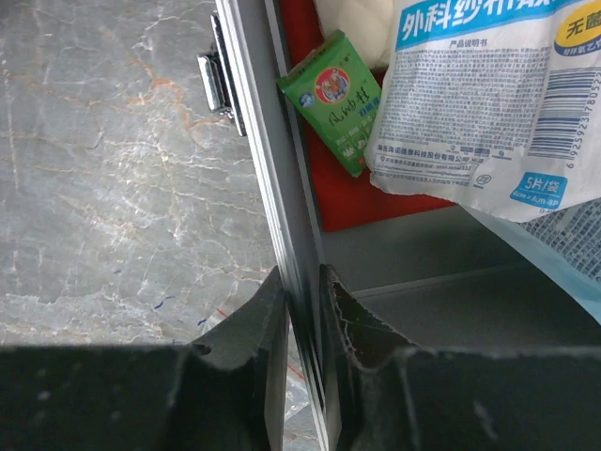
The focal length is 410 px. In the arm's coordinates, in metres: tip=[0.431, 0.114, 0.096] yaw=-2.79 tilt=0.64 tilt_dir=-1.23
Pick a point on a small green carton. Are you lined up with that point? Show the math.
Small green carton: at (339, 99)
Going straight down, the gripper lands at: (304, 272)
Error right in the image ~ 0.015 m
Error up in the image ~ 0.064 m
Image right, in the arm's axes = (cos(yaw), sin(yaw)) = (cos(-2.79), sin(-2.79)) = (-0.939, -0.344)
Image up, in the arm's axes = (-sin(yaw), cos(yaw)) = (0.344, -0.939)
Move = error right * image right + error up * image up = 0.015 * (-0.939, -0.344) + 0.064 * (0.344, -0.939) = (0.008, -0.065) m
Goal = tip + move = (0.431, 0.114) + (0.008, -0.065) = (0.439, 0.049) m
Length of the move = sqrt(0.008**2 + (-0.065)**2) = 0.065 m
Lined up (within 0.02 m)? 0.065 >= 0.02, so no
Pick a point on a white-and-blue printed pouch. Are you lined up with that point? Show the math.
White-and-blue printed pouch: at (495, 94)
Going straight down, the gripper lands at: (304, 272)
Error right in the image ~ 0.074 m
Error up in the image ~ 0.065 m
Image right, in the arm's axes = (cos(yaw), sin(yaw)) = (cos(-2.79), sin(-2.79)) = (-0.939, -0.344)
Image up, in the arm's axes = (-sin(yaw), cos(yaw)) = (0.344, -0.939)
Move = error right * image right + error up * image up = 0.074 * (-0.939, -0.344) + 0.065 * (0.344, -0.939) = (-0.047, -0.086) m
Goal = tip + move = (0.431, 0.114) + (-0.047, -0.086) = (0.384, 0.028) m
Length of the move = sqrt((-0.047)**2 + (-0.086)**2) = 0.098 m
Lined up (within 0.02 m)? 0.098 >= 0.02, so no
